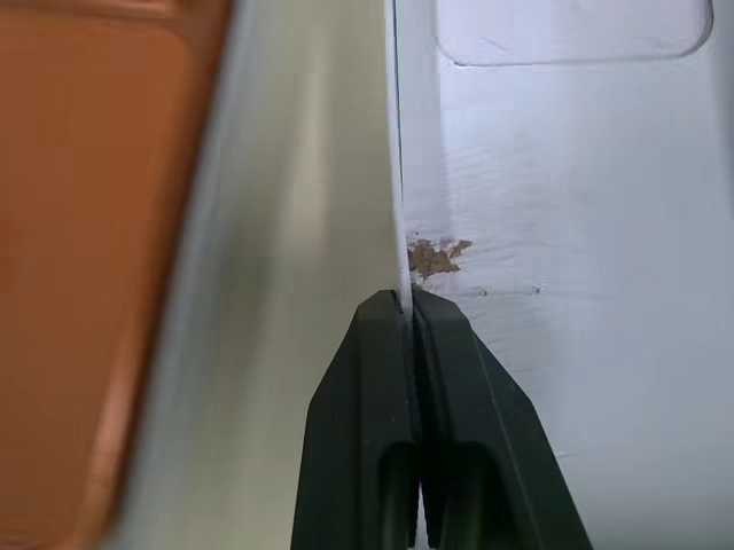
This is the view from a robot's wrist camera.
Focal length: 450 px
Where along the depth axis is the spot at column 438, row 507, counting from the camera (mm)? -> About 63 mm
Distance of the spot at column 454, row 126 from the lens (mm)? -> About 126 mm
How far into the scene is the spot at column 530, row 100, counting from the camera (mm)? -> About 127 mm
Let me check the distance from the spot at column 530, row 100 to the spot at column 254, row 338. Measure in mm. -> About 101 mm
Is the spot at column 382, row 292 farther from the camera than the spot at column 443, row 24? -> No
